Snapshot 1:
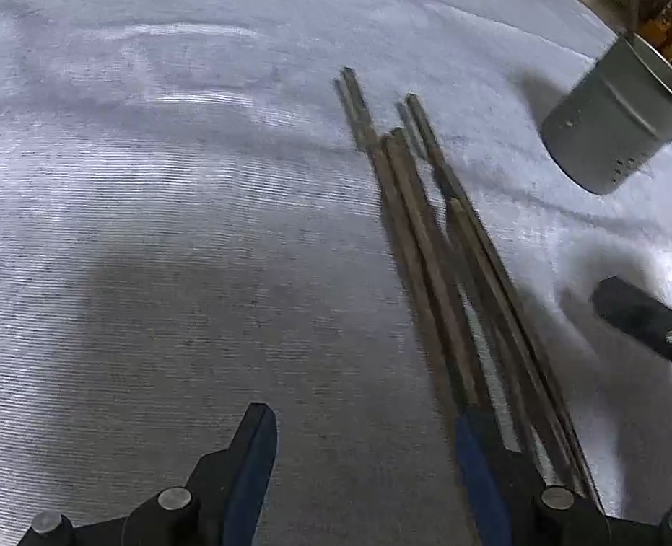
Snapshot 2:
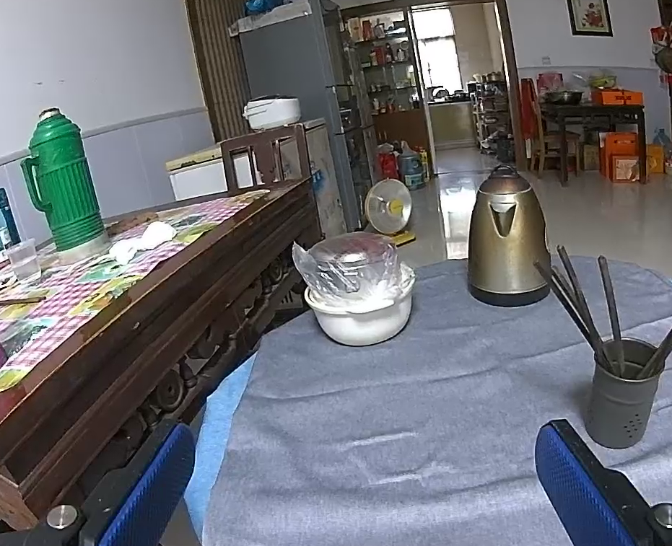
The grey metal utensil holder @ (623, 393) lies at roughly 35.4 centimetres from the camera.
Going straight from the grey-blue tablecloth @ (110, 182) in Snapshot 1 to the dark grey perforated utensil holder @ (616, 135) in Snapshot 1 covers 27.6 centimetres.
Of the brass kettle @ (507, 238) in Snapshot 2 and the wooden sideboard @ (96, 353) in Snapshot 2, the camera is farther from the brass kettle.
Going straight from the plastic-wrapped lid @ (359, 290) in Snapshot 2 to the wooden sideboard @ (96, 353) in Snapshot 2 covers 37.3 centimetres.
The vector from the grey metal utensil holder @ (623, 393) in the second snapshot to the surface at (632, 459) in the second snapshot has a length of 8.4 centimetres.
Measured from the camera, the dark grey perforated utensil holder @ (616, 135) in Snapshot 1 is 22.5 centimetres away.
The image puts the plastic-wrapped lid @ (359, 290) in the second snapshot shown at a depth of 64.6 centimetres.
